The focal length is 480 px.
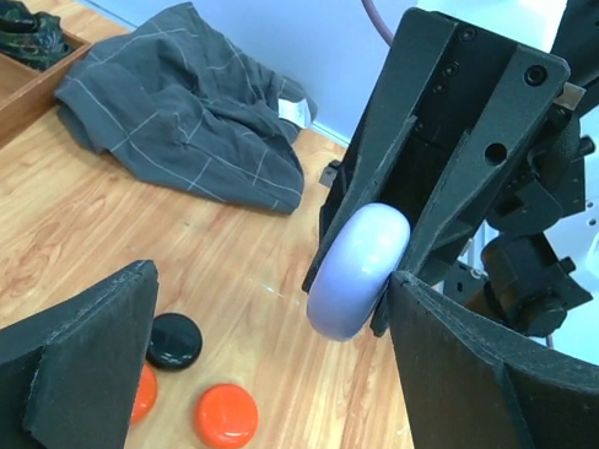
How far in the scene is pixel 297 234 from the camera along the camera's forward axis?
0.536m

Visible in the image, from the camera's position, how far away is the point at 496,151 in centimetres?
18.7

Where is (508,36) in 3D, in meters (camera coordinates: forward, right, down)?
(0.199, 0.086, -0.077)

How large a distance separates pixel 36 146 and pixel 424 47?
0.417 meters

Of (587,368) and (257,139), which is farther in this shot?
(257,139)

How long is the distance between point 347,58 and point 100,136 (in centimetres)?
39.6

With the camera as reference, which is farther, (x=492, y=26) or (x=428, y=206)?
(x=492, y=26)

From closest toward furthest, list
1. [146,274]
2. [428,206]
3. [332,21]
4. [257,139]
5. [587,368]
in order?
[587,368] → [146,274] → [428,206] → [257,139] → [332,21]

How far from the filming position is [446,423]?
100 mm

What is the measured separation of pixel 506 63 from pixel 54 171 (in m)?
0.416

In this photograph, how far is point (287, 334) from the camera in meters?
0.447

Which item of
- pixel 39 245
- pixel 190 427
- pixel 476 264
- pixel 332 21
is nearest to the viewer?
pixel 190 427

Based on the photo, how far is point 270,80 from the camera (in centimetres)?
61.9

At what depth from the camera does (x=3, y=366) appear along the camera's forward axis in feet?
0.220

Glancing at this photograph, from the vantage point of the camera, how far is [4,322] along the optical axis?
34.8 centimetres

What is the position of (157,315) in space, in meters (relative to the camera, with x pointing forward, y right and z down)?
(0.386, -0.116, 0.074)

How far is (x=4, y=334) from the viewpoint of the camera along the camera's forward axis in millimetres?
85

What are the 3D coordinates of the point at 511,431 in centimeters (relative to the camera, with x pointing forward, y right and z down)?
(7.3, 3.1, 3.1)

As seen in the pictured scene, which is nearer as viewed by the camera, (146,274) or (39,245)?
(146,274)

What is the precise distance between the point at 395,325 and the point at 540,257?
34.5cm

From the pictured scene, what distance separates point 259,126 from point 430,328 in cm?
48.4

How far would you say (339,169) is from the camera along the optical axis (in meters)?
0.233

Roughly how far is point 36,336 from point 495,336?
0.086 meters
